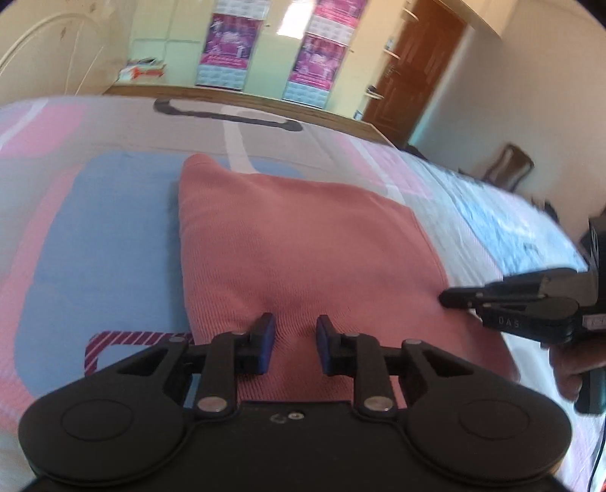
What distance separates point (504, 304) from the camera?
I'd estimate 16.3 cm.
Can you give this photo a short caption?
A pink garment lies on a patterned bed as a second gripper reaches in from the right.
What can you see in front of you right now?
I see a pink piece of fabric spread on a bed with a patterned sheet, my black gripper in the foreground, another hand-held gripper on the right, and a brown door and posters in the background.
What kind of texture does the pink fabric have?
It has a fine ribbed texture.
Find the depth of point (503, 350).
Roughly 19.2 cm.
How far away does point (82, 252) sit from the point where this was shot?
It's 16.1 cm away.
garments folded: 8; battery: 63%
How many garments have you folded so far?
I have folded 8 garments so far.
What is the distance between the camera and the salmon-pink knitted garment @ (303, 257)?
19.1 cm.
